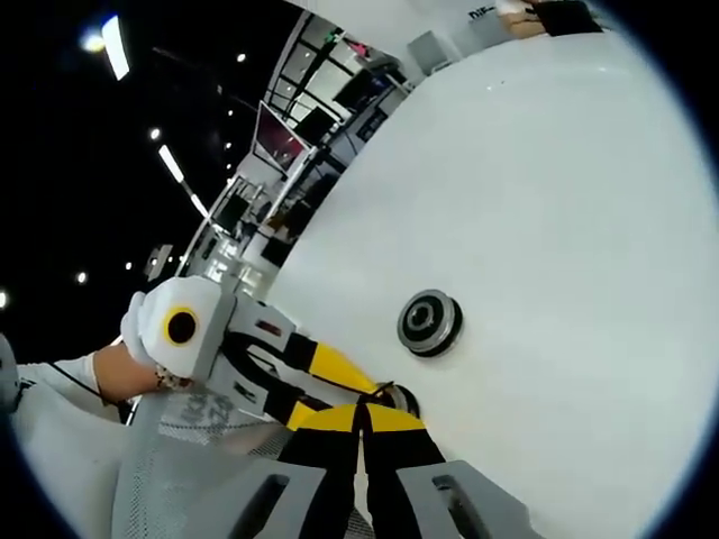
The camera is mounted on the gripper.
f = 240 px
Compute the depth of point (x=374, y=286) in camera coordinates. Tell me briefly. 23.4 centimeters.
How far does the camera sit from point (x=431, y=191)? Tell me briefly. Close to 24.3 centimeters.
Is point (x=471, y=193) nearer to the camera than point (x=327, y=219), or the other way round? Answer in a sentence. Point (x=471, y=193) is closer.
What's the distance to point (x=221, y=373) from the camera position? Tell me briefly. Somewhere near 15.2 centimeters.
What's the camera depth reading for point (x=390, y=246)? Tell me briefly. 24.9 centimeters from the camera.
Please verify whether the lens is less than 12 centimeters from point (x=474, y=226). No.
